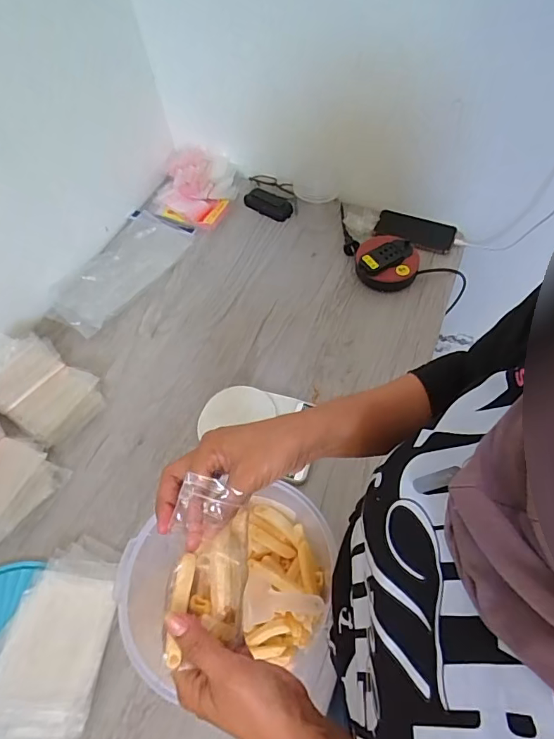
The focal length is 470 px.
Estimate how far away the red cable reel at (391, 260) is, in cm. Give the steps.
Opposite edges: (354, 261), (419, 261)
Real size ≈ 12.6 cm
Size in pixels = 419 - 354 = 65 px
Depth = focal length · real size / size in pixels = 470 · 12.6 / 65 = 91.1 cm
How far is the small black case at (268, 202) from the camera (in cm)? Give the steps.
Opposite edges: (244, 195), (291, 215)
Real size ≈ 11.1 cm
Size in pixels = √((291 - 244)² + (215 - 195)²) = 51 px
Depth = focal length · real size / size in pixels = 470 · 11.1 / 51 = 102.3 cm
